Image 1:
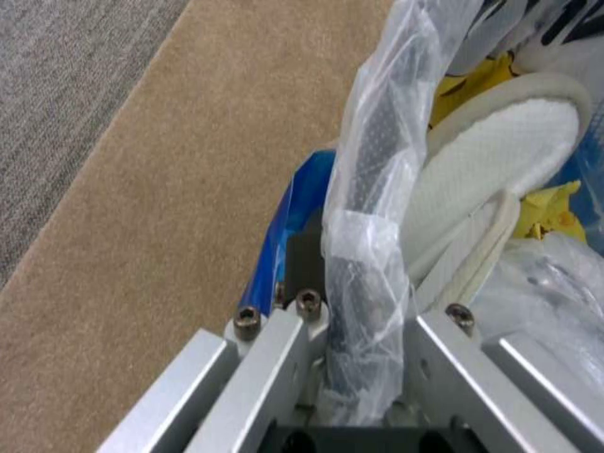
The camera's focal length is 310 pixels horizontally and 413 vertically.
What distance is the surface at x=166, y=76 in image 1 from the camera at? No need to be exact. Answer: approximately 48 centimetres
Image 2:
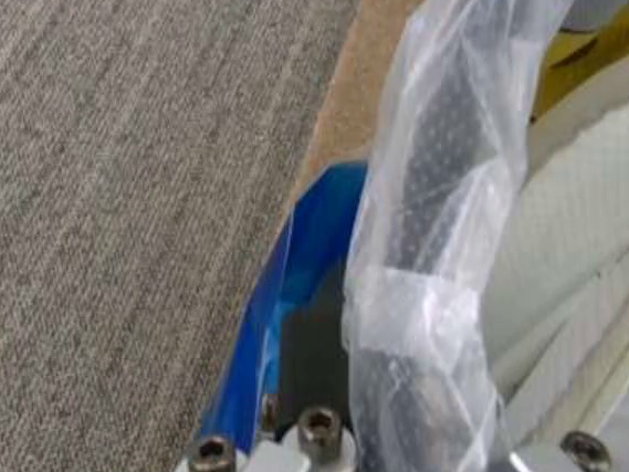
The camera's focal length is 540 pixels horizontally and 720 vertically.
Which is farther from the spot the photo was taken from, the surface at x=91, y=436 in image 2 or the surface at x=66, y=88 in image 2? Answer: the surface at x=66, y=88 in image 2
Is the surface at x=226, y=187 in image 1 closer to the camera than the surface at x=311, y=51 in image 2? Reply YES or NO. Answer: YES
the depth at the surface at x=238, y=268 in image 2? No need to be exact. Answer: approximately 46 centimetres
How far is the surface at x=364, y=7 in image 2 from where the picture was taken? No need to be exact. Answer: approximately 60 centimetres
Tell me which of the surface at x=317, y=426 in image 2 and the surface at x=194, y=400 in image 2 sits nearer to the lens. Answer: the surface at x=317, y=426 in image 2
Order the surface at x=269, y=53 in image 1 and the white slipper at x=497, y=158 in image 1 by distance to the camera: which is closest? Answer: the white slipper at x=497, y=158 in image 1
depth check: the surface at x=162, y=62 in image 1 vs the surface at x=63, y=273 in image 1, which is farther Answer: the surface at x=162, y=62 in image 1
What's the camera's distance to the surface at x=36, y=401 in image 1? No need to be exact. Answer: approximately 32 centimetres
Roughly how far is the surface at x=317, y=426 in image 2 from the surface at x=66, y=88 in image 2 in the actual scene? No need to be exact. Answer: approximately 46 centimetres
